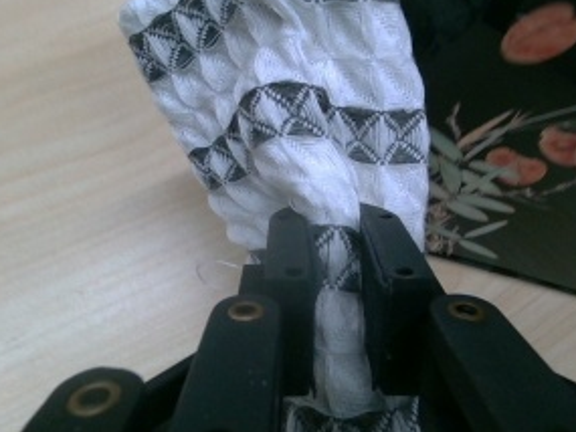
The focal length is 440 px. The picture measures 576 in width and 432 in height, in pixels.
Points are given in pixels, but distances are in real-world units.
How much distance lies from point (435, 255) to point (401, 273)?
5.22 inches

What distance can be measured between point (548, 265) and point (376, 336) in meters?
0.145

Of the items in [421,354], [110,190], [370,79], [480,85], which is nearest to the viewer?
[421,354]

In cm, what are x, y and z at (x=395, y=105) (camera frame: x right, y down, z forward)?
(2.4, -2.5, 9.9)

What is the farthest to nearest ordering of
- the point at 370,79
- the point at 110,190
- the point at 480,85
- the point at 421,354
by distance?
the point at 110,190, the point at 480,85, the point at 370,79, the point at 421,354

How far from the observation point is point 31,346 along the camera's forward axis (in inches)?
6.63

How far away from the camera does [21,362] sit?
6.55 inches

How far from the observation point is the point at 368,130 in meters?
0.100

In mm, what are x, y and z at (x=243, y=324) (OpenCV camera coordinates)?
(-7, 16, 66)

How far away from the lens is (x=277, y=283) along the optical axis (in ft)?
0.241

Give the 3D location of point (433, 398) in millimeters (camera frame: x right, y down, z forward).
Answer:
(24, 30, 71)

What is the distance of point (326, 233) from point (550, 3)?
0.071 metres

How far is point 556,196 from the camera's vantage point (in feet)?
0.488

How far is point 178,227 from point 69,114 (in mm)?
73

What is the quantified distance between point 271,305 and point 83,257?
13.8 centimetres

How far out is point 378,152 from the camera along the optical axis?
101 mm

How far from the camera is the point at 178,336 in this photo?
0.178 metres

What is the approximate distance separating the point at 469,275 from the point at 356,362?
5.45 inches

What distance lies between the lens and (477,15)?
0.102 m

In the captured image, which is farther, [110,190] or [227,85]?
[110,190]

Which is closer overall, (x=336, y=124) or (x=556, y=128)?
(x=336, y=124)

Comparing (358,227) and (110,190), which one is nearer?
(358,227)

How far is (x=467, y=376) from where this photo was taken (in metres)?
0.056
